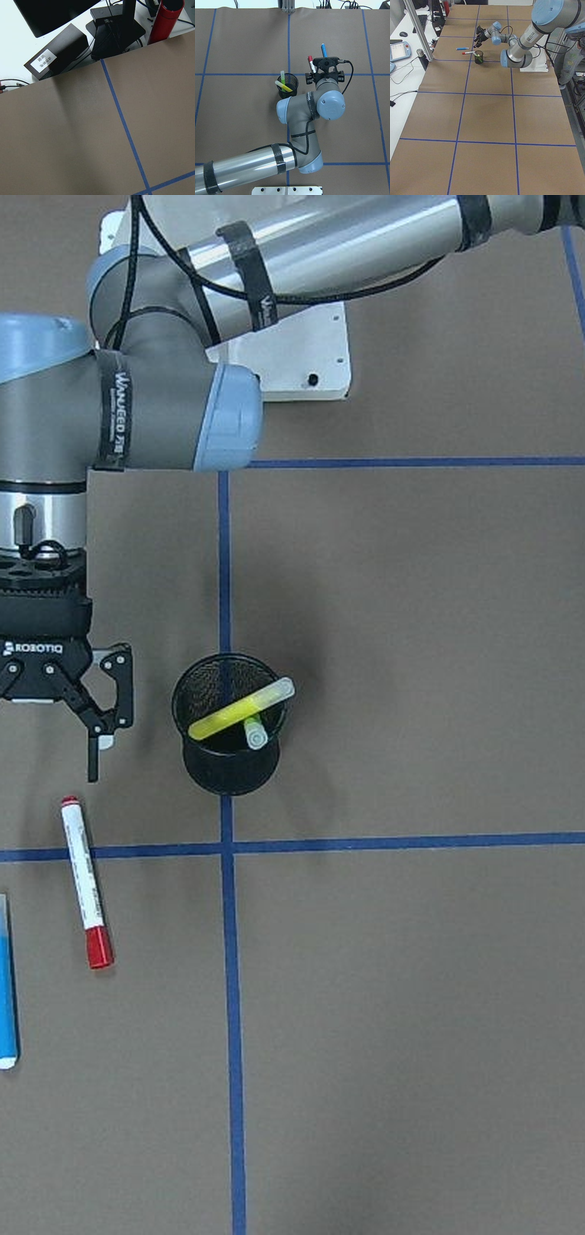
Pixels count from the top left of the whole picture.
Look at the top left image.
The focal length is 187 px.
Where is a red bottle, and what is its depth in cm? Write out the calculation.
Pixel: (164, 20)
Endpoints: (155, 18), (174, 25)
Size in pixels = sqrt((174 - 155)^2 + (25 - 18)^2) = 20 px
Real size ≈ 6.1 cm
Distance = focal length * real size / size in pixels = 187 * 6.1 / 20 = 57.0 cm
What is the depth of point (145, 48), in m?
0.61
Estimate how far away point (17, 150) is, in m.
0.53
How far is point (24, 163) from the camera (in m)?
0.52
